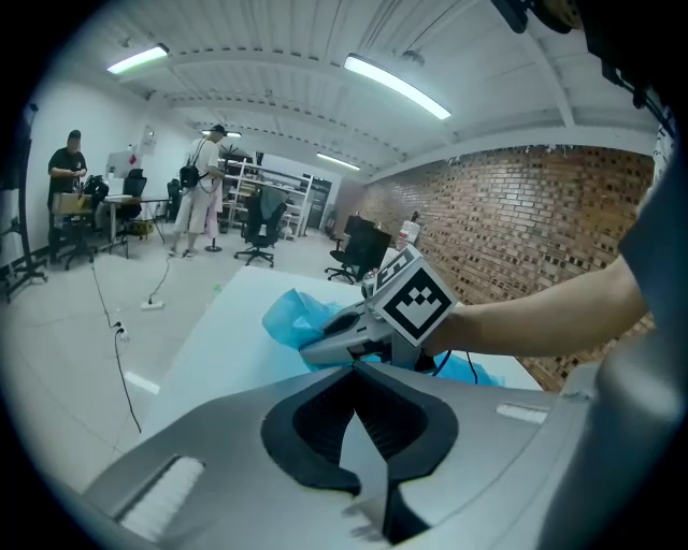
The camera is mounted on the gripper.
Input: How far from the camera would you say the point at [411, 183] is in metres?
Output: From the viewpoint of this photo, the point at [411, 183] is 2.565m away.
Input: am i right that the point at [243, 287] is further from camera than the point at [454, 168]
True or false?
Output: false
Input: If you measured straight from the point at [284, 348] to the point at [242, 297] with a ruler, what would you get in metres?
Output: The direct distance between the point at [284, 348] and the point at [242, 297] works out to 0.192m.
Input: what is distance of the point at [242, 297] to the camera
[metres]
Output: The distance between the camera and the point at [242, 297] comes out to 0.368m.
